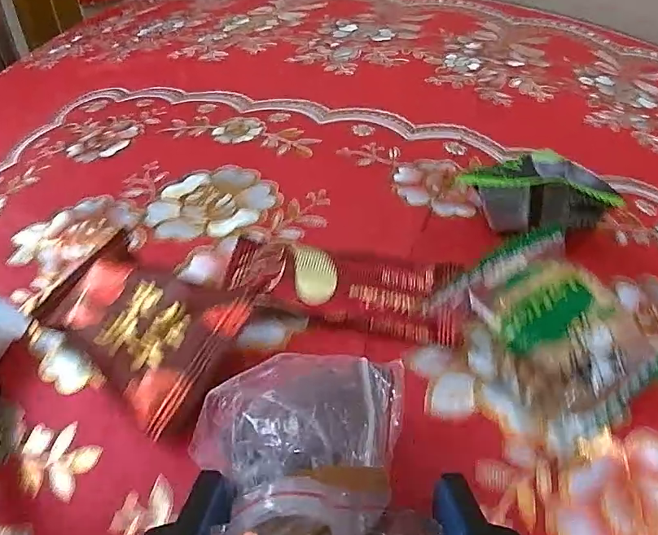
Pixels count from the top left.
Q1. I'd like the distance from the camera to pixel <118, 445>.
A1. 0.144 m

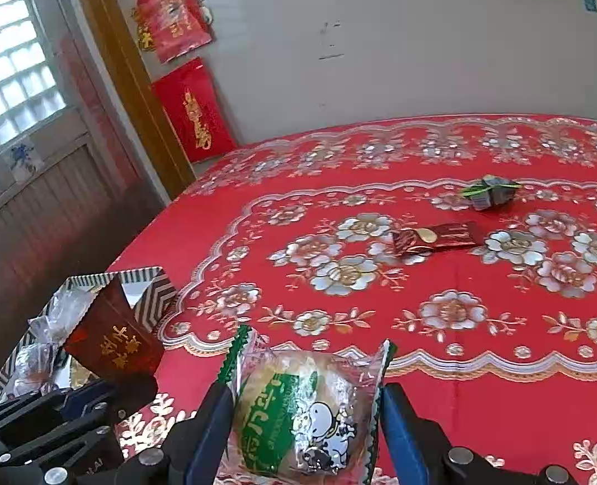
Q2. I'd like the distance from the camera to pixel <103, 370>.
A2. 0.157 m

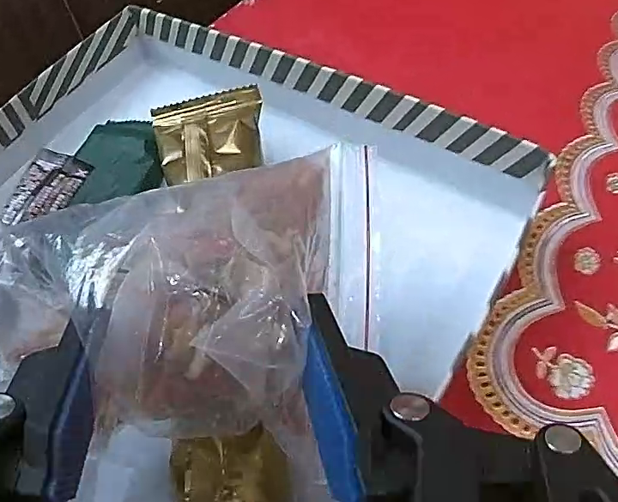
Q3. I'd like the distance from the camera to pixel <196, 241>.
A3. 0.114 m

